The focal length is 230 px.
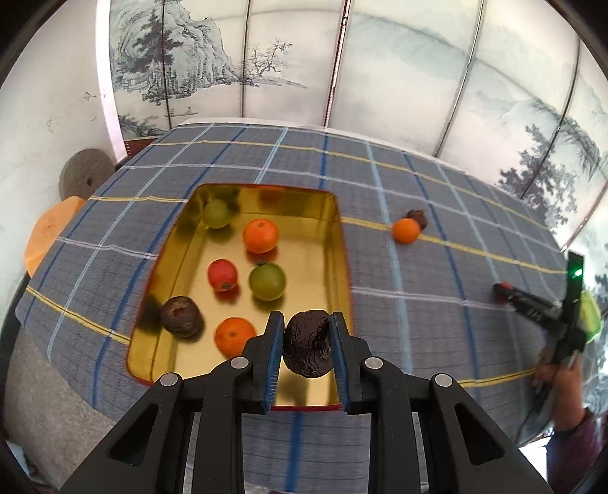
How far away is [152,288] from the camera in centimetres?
17.6

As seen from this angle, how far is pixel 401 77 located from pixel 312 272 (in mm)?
860

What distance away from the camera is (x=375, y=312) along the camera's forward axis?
0.24 m

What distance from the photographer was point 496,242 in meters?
0.36

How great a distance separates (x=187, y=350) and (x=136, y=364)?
0.180ft

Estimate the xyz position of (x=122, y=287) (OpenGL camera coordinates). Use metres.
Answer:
(-0.216, -0.036, -0.214)

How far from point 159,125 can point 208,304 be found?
146.8 centimetres

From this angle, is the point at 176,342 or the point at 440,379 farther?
the point at 176,342

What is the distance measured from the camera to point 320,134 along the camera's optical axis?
0.53 meters

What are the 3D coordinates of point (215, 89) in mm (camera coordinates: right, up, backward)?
(-467, 876, -920)

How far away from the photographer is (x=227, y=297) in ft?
0.75

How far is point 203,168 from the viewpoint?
37.7 cm

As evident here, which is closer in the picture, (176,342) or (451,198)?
(176,342)

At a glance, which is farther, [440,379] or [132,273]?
[132,273]

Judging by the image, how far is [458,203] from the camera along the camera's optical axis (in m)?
0.42

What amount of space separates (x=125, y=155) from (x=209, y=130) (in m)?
1.40

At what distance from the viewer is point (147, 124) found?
42.07 inches

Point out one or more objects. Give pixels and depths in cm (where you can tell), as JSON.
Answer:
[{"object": "dark brown wrinkled fruit", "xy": [308, 350], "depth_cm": 11.2}, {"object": "orange stool", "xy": [49, 232]}, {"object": "gold tin", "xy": [344, 243]}, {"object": "round grey stone", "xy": [86, 177]}, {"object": "painted folding screen", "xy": [342, 65], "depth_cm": 64.5}]
